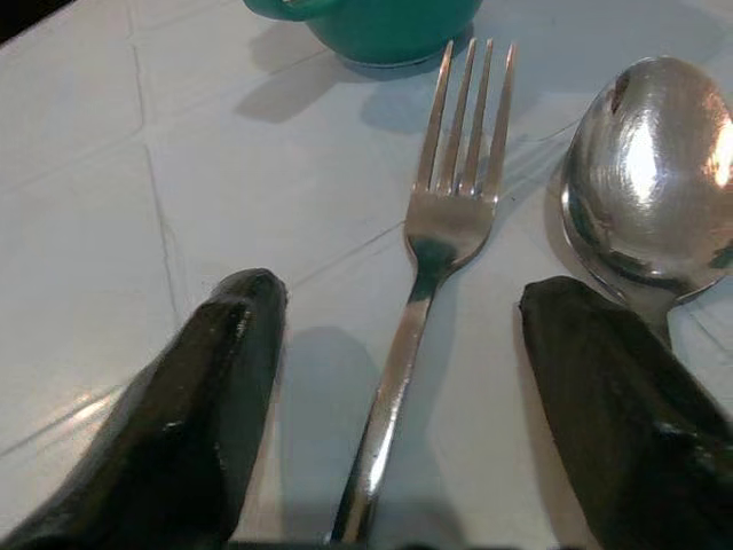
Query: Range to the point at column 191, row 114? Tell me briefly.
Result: 179 millimetres, roughly.
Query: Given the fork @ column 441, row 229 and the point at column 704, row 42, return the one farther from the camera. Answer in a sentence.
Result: The point at column 704, row 42 is the farther one.
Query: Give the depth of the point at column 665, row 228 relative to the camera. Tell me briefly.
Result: Roughly 99 millimetres from the viewpoint.
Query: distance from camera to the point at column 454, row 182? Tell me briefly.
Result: Maybe 130 millimetres.
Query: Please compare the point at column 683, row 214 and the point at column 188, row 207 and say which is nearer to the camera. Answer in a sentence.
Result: The point at column 683, row 214 is closer to the camera.
